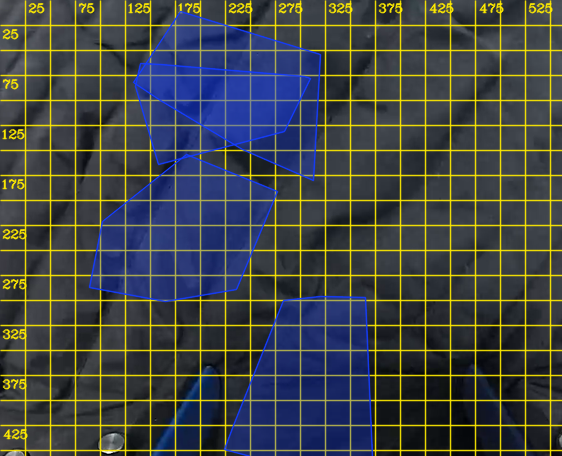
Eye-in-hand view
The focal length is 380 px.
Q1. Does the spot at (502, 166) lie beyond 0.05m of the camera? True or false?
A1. true

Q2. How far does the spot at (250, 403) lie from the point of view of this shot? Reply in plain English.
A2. The camera's distance to the spot at (250, 403) comes out to 0.101m.

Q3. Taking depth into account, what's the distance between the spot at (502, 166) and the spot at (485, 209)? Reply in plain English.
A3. The distance from the spot at (502, 166) to the spot at (485, 209) is 0.013m.

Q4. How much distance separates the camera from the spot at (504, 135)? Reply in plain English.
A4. The camera sees the spot at (504, 135) at a depth of 0.085m.

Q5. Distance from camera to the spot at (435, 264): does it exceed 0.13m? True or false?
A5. false

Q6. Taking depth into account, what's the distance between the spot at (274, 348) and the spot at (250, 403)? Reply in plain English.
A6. The distance of the spot at (274, 348) from the spot at (250, 403) is about 0.019m.

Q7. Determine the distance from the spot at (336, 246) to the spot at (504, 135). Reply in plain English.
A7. As the crow flies, the spot at (336, 246) to the spot at (504, 135) is 0.054m.

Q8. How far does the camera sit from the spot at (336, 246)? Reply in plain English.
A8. In this image, the depth of the spot at (336, 246) is roughly 0.095m.

